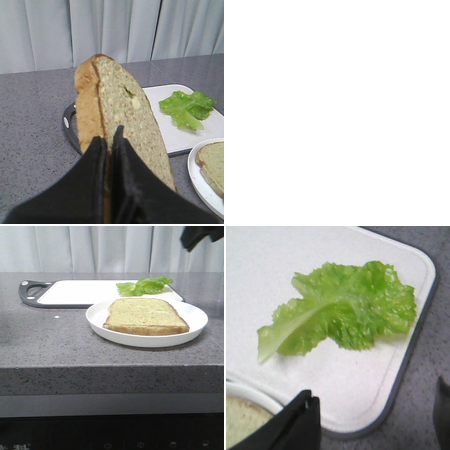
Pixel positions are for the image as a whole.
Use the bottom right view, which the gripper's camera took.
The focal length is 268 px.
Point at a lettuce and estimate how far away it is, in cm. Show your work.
Position in the image: (342, 313)
Endpoints: (272, 315), (414, 297)
Size in the image = sqrt((414 - 272)^2 + (315 - 297)^2) = 143 px
Real size ≈ 14.2 cm
Depth = focal length * real size / size in the image = 268 * 14.2 / 143 = 26.6 cm
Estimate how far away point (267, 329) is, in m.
0.243
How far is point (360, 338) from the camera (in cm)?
26.4
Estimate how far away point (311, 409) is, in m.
0.101
